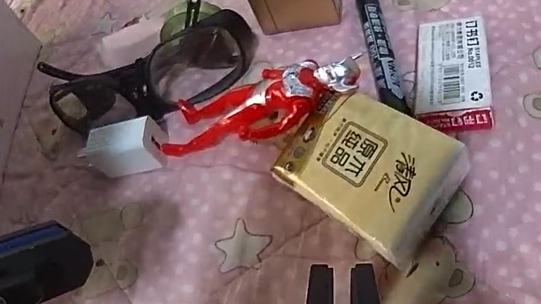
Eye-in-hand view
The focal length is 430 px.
Operator: Hit the red-and-white small box at pixel (452, 67) sideways toward the farthest side edge of the frame. Which way is that, right or left?
Robot: left
Operator: To approach the gold carton at pixel (378, 169), should a gripper at the image's centre head left or right in the picture?
Robot: right
